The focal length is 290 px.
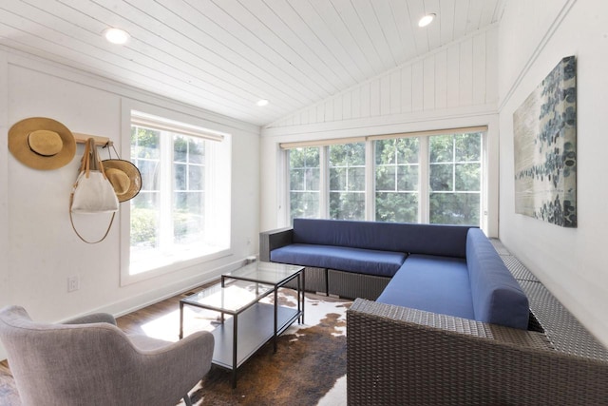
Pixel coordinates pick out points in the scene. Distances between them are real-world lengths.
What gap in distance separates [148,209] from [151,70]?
1.40m

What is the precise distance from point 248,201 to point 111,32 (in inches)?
103

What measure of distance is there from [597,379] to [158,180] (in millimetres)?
3529

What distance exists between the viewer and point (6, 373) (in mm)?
1864

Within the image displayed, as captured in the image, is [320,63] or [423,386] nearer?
[423,386]

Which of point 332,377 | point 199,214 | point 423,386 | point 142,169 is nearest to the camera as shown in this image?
point 423,386

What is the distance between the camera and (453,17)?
9.37 feet

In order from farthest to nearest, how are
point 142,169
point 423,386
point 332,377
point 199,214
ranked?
point 199,214 → point 142,169 → point 332,377 → point 423,386

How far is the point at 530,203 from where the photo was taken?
1833 mm

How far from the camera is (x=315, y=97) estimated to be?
3.96 metres

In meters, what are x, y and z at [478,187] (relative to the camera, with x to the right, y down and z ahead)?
(2.00, -0.17, 3.38)

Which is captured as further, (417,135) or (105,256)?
(417,135)

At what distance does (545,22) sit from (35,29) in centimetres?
300

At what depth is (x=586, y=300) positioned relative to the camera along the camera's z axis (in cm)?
119

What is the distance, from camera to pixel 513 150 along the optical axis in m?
2.41

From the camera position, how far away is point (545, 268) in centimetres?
165

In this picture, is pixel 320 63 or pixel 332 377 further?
pixel 320 63

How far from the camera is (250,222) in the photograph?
4379 millimetres

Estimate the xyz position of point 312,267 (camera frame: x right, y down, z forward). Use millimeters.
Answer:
(90, 717, 3268)

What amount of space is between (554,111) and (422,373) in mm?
1382

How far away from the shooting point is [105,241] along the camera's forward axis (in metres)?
2.58

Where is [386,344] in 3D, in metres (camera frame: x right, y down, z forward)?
(0.35, 0.61, 1.26)

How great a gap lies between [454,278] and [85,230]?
3044 mm
